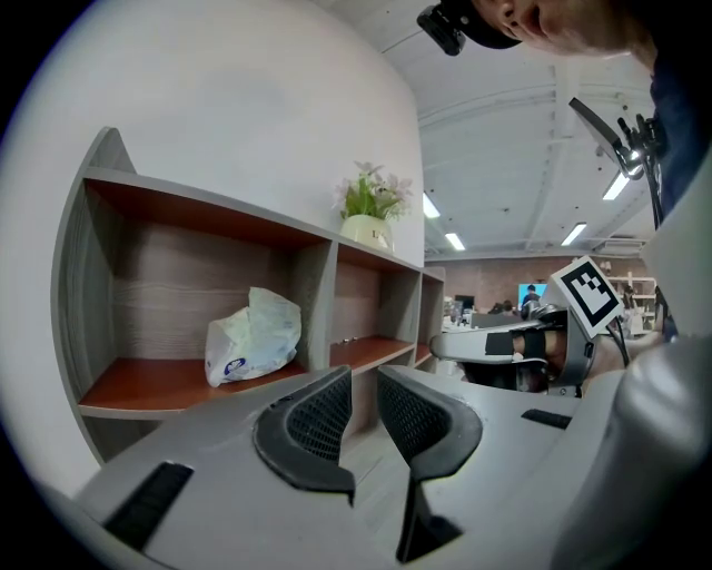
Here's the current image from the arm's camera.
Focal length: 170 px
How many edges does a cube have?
A cube has 12 edges.

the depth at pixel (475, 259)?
about 4.19 metres

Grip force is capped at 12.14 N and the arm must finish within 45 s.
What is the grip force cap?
The grip force is capped at 12.14 N.

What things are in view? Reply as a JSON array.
["shelf unit", "white plastic package", "flower pot", "flowers", "gripper", "black-and-white marker", "person", "ceiling lights", "wall"]

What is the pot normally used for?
Holding plants or flowers

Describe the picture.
A gripper with black textured fingers faces a grey shelf unit with reddish-brown boards, holding a crumpled white plastic package and topped by a pot of flowers, while a person leans in at the right.

